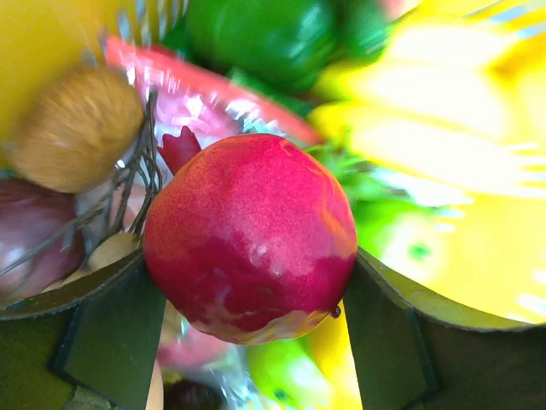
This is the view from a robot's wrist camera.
Find the distance between the round red apple at (x=252, y=235) and the camera.
[a] 95 millimetres [b] 151 millimetres
Answer:
[a] 95 millimetres
Between point (x=301, y=266) and point (x=278, y=45), what's closest to the camera?
[a] point (x=278, y=45) [b] point (x=301, y=266)
Answer:
[b] point (x=301, y=266)
What's nearer the camera in this picture, point (x=392, y=184) or point (x=100, y=263)?
[a] point (x=392, y=184) [b] point (x=100, y=263)
Answer:
[b] point (x=100, y=263)
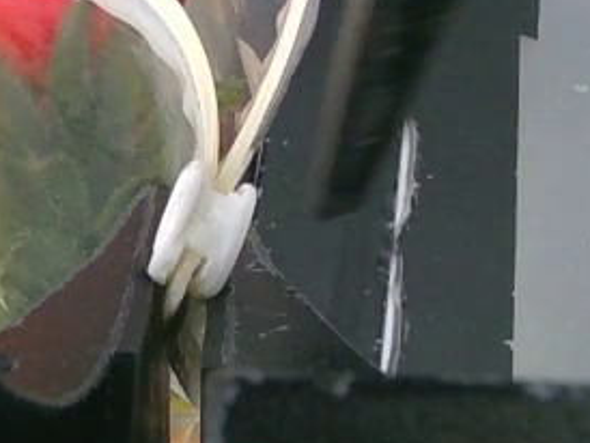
Find the distance between point (x=412, y=235) and the camera.
[a] 237 millimetres [b] 372 millimetres
Answer:
[b] 372 millimetres
Between point (x=115, y=1) and point (x=481, y=134), what's closest to the camera?
[a] point (x=481, y=134) [b] point (x=115, y=1)
Answer:
[b] point (x=115, y=1)
